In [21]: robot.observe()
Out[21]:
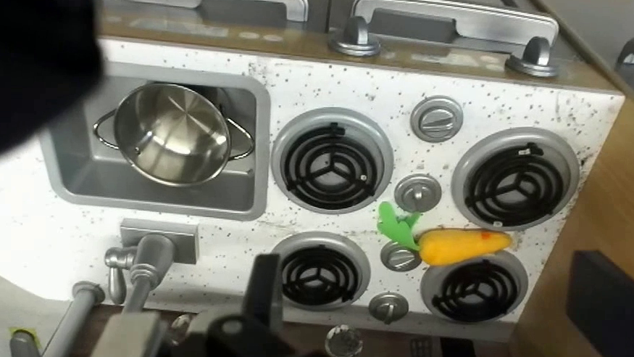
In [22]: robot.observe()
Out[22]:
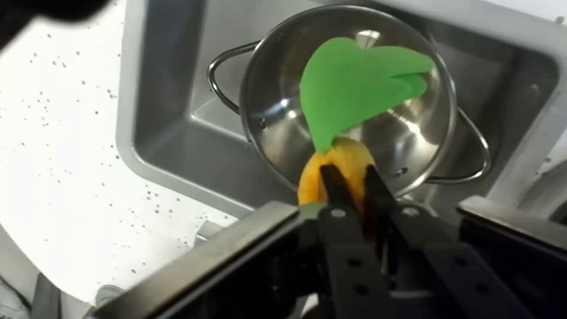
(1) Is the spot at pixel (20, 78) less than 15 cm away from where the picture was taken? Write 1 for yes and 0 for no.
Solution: 0
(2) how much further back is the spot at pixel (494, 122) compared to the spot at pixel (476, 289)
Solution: about 16.5 cm
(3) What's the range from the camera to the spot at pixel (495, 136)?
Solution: about 24.9 cm
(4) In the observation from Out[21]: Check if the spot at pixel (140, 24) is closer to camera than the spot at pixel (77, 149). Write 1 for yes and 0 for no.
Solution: 1
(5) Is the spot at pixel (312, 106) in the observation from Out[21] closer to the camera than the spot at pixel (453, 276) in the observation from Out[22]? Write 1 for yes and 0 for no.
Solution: 0
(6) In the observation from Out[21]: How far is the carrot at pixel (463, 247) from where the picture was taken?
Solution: about 61.3 cm
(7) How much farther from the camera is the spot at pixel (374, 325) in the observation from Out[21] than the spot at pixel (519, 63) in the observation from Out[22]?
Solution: 49.1 cm
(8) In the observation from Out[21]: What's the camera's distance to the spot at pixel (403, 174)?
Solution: about 58.9 cm
